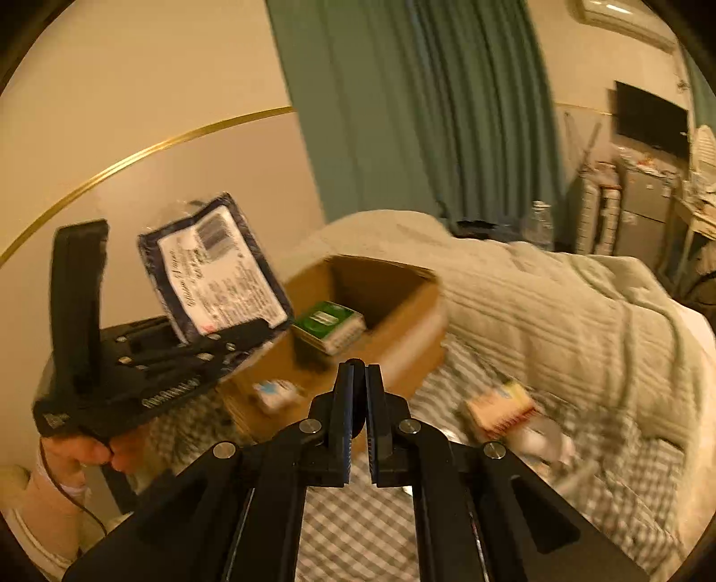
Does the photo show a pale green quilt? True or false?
True
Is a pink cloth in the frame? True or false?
False
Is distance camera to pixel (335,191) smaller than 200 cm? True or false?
True
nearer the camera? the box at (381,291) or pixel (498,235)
The box at (381,291)
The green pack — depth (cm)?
37.5 cm
